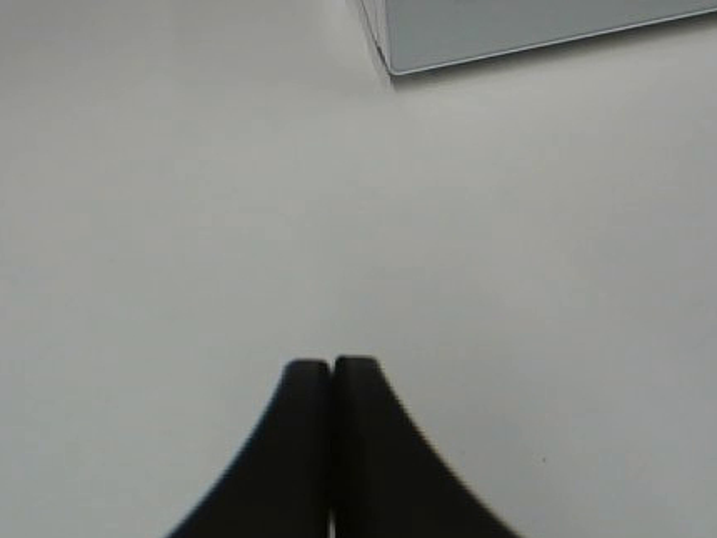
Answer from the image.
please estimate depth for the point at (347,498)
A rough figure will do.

~10cm

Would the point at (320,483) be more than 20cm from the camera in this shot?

no

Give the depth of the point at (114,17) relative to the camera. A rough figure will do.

~63cm

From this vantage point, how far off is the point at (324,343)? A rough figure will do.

~43cm

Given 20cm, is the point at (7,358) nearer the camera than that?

no

